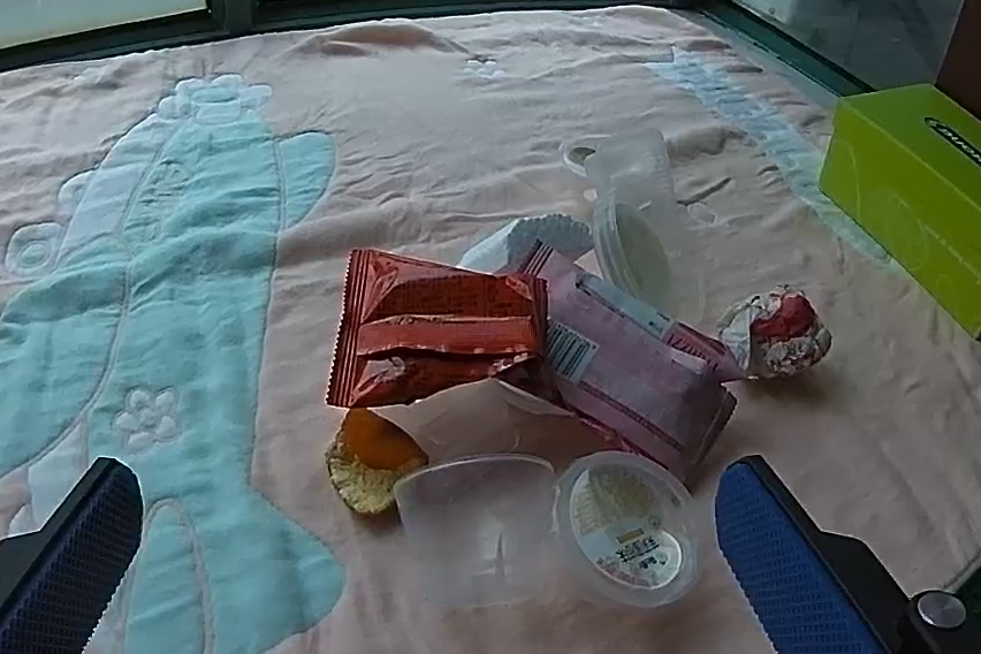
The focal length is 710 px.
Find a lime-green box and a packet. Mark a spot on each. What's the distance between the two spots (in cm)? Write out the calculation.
Lime-green box: at (971, 217), depth: about 39.1 cm
Packet: at (420, 326), depth: about 31.2 cm
Gap across the image: about 39.3 cm
Depth gap = 39.1 - 31.2 = 7.9 cm
Straight-line distance = sqrt(gap across the image^2 + depth gap^2) = sqrt(39.3^2 + 7.9^2) = 40.1 cm
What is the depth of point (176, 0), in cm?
69.9
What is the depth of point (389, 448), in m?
0.301
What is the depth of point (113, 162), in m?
0.506
